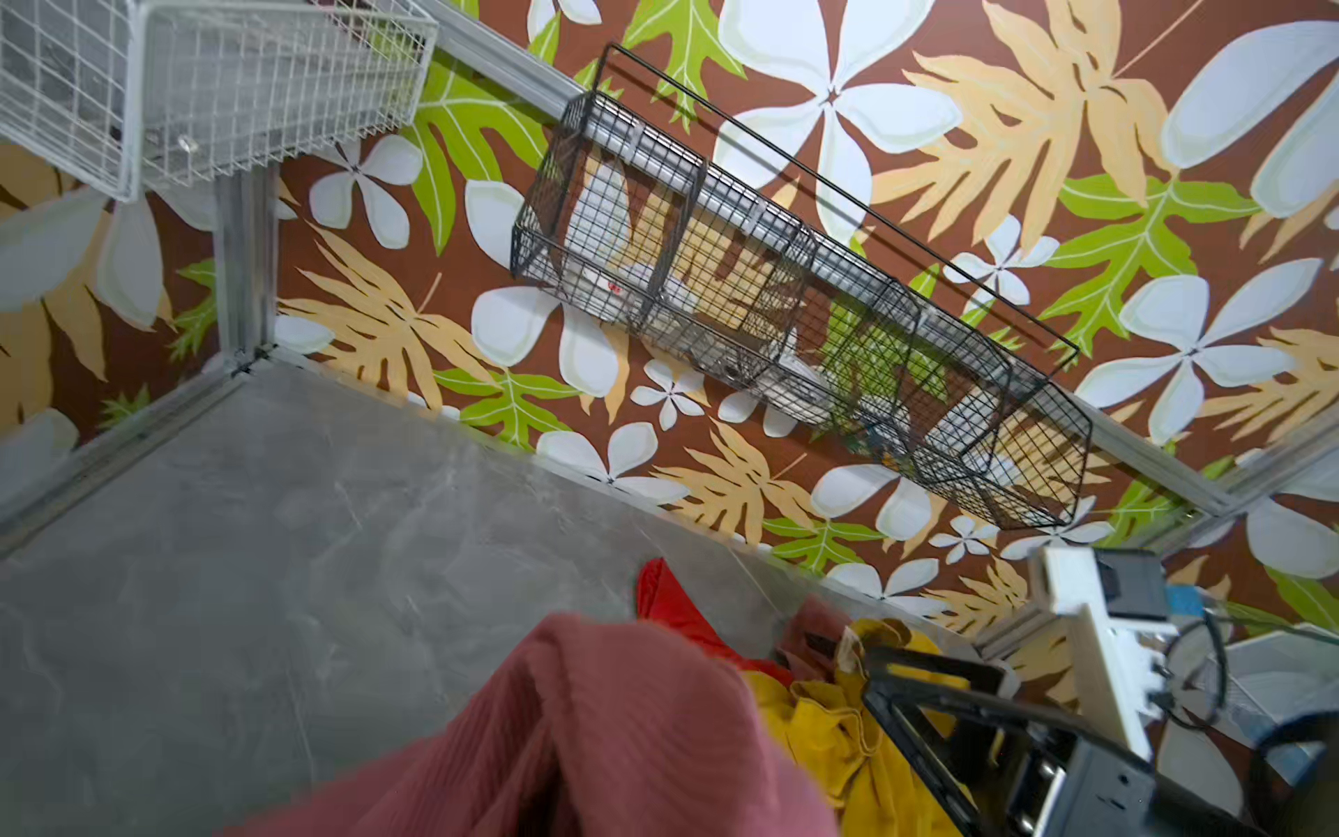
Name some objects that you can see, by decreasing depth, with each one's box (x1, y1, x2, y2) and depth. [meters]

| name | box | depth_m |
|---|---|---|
| red cloth | [637, 558, 794, 687] | 0.542 |
| black wire basket | [511, 90, 1091, 529] | 0.489 |

